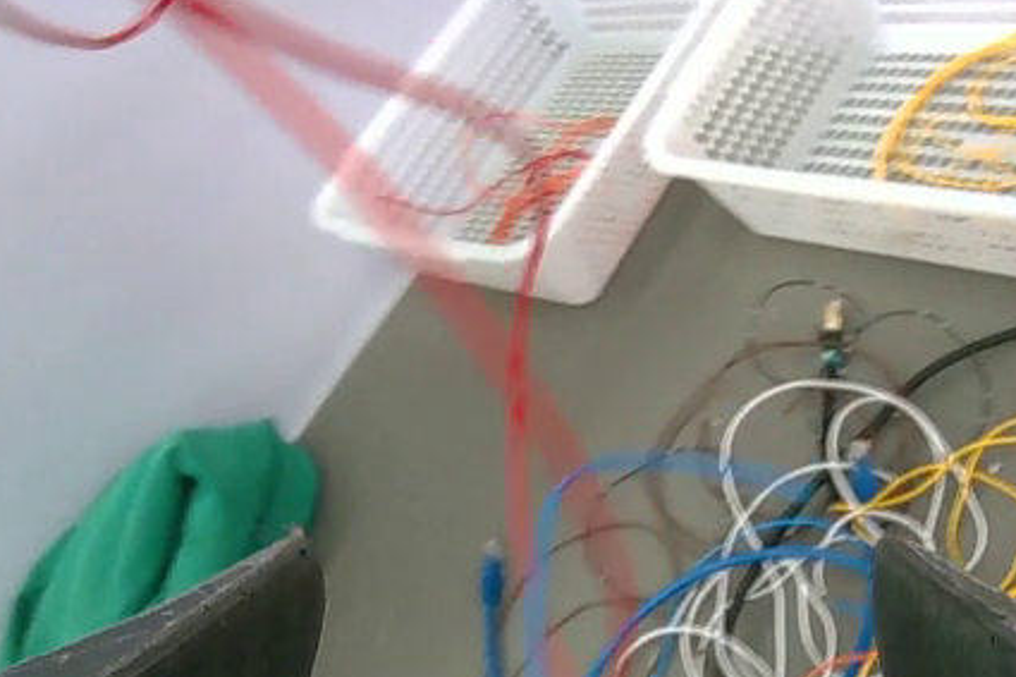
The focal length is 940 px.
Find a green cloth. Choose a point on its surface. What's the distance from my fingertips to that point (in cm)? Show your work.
Where the fingertips would meet: pixel (595, 561), depth ≈ 14.9 cm
Green cloth: pixel (213, 496), depth ≈ 59.7 cm
Ahead = object depth - fingertip depth = 59.7 - 14.9 = 44.8 cm
Right of the fingertips ≈ -25.5 cm
Down from the fingertips ≈ 2.0 cm
Straight-line distance = sqrt(ahead^2 + right^2 + down^2) = sqrt(44.8^2 + (-25.5)^2 + 2.0^2) = 51.6 cm
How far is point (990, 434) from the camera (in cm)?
49.0
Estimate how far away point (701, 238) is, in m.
0.674
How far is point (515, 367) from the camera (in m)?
0.690
